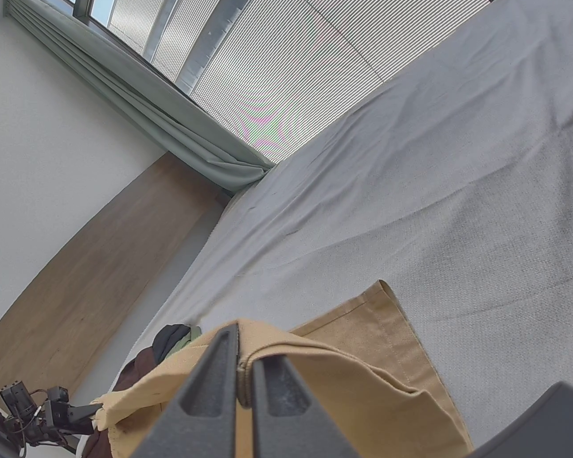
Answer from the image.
> What's the distance from my viewpoint to the spot at pixel x=285, y=153? I need it in cm.
114.9
> Tell me the distance from the viewpoint to the spot at pixel x=225, y=158. I need it in cm.
112.0
> Answer this for the image: the spot at pixel x=73, y=256 closer to the camera than the spot at pixel x=182, y=158?
yes
